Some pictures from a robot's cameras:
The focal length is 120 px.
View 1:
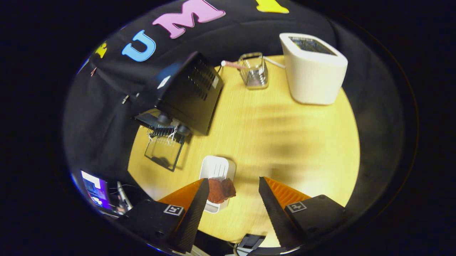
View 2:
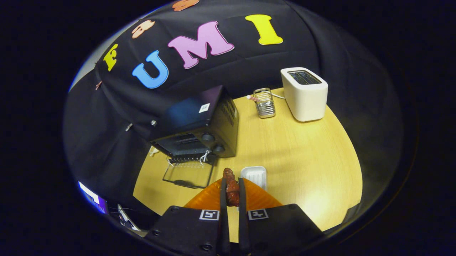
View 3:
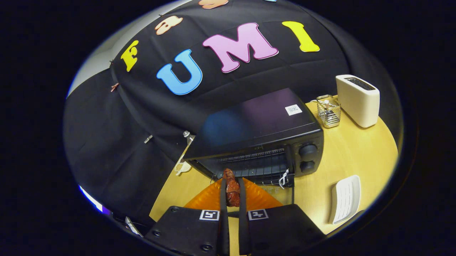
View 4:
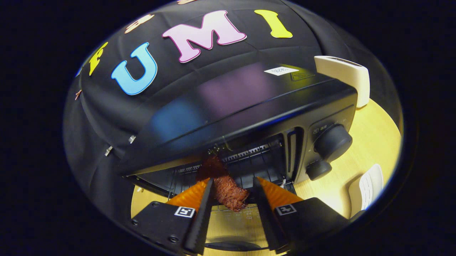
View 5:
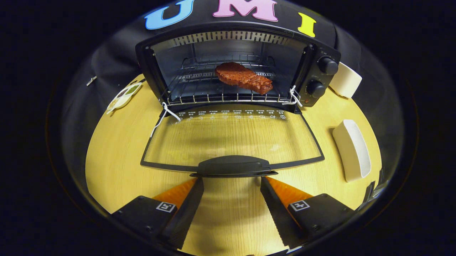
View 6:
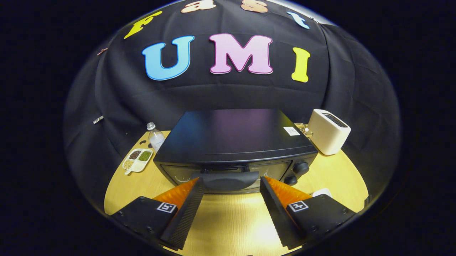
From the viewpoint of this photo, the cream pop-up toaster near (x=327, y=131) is 37.4cm away.
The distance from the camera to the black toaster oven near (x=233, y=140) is 22.1cm.
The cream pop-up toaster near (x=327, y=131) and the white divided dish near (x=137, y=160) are 85.4cm apart.
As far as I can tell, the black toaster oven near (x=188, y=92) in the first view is 26.5cm from the camera.
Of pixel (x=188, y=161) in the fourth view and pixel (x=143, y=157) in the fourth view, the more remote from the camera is pixel (x=143, y=157) in the fourth view.
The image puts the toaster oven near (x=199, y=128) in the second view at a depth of 28.2cm.
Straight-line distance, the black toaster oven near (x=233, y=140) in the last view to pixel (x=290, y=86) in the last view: 65.7cm.
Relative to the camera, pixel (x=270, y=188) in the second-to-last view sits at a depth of 10.9cm.
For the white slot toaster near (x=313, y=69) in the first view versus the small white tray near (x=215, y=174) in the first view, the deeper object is the small white tray.
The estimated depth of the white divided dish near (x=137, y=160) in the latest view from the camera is 38.9cm.
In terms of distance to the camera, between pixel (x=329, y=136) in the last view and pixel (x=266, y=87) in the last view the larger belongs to pixel (x=266, y=87) in the last view.
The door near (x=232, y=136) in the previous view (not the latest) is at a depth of 20.1cm.
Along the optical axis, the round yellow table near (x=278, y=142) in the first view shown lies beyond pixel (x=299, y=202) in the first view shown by 19.8cm.
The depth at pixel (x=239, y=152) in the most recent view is 19.3cm.
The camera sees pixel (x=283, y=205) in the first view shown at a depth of 7.1cm.
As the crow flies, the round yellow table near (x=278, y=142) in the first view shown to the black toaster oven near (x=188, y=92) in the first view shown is 26.0cm.
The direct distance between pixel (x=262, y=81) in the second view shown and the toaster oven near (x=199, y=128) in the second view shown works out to 59.7cm.
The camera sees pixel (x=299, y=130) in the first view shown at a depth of 24.7cm.
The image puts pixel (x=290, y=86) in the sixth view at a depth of 62.3cm.
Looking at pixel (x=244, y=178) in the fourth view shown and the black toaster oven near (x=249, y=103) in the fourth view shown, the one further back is pixel (x=244, y=178) in the fourth view shown.
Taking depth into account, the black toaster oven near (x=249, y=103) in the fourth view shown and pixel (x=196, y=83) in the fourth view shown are 52.4cm apart.
